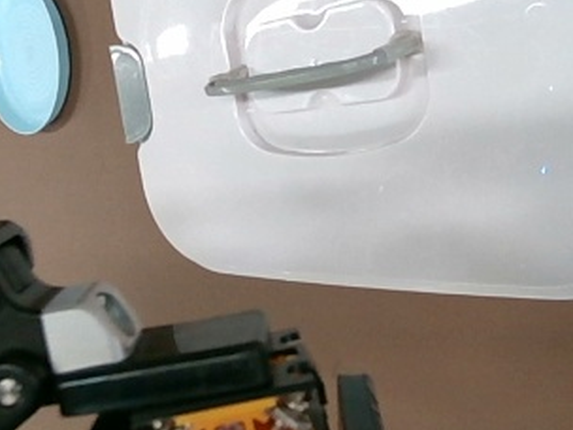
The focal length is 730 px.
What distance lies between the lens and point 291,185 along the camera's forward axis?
1.301 ft

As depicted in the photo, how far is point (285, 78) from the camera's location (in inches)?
14.37

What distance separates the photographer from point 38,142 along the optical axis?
86.4 cm

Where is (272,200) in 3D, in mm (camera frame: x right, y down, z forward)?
(-8, -9, 409)

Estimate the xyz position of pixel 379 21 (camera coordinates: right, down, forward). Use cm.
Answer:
(4.4, -9.1, 33.7)

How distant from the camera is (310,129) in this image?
38.1 cm

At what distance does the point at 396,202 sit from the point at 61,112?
0.556m

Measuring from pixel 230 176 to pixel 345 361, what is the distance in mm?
249

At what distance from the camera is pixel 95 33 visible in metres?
0.739

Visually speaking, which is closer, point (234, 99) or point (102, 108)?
point (234, 99)

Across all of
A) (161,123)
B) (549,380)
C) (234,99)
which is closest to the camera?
(234,99)

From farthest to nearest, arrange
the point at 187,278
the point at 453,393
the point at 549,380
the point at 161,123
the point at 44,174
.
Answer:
the point at 44,174 → the point at 187,278 → the point at 453,393 → the point at 549,380 → the point at 161,123

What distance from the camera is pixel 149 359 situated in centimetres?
14.0

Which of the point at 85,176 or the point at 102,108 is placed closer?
the point at 102,108

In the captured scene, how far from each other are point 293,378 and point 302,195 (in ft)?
0.833

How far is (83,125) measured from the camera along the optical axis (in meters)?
0.790

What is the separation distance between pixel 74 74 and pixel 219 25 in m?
0.425

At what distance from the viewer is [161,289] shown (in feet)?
2.503

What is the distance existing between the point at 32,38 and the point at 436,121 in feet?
1.990

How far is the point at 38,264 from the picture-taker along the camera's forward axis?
0.929 metres

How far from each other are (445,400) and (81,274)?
476 millimetres

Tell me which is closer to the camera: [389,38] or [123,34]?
[389,38]

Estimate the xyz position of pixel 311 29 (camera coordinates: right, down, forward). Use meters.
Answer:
(0.013, -0.095, 0.364)
